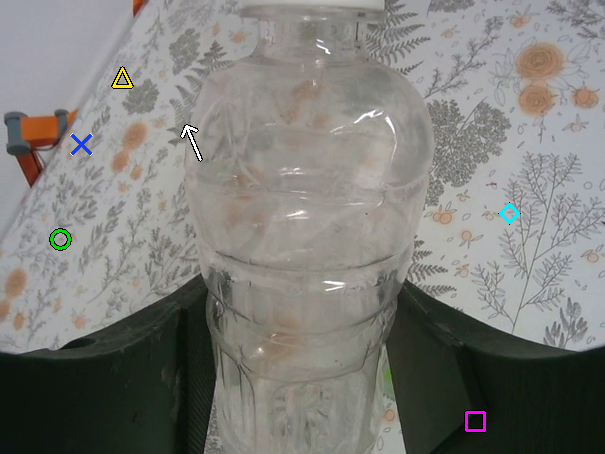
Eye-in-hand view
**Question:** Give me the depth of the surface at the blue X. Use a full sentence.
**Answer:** The camera sees the surface at the blue X at a depth of 21.2 in.

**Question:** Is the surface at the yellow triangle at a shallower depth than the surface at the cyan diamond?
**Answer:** No.

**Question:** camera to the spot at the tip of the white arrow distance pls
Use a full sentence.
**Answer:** The spot at the tip of the white arrow has a depth from the camera of 18.9 in.

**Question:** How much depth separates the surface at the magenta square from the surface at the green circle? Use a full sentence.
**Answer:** The depth gap between the surface at the magenta square and the farther surface at the green circle is 17.4 in.

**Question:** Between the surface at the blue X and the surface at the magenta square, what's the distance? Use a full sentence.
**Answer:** distance from the surface at the blue X to the surface at the magenta square is roughly 24.1 in

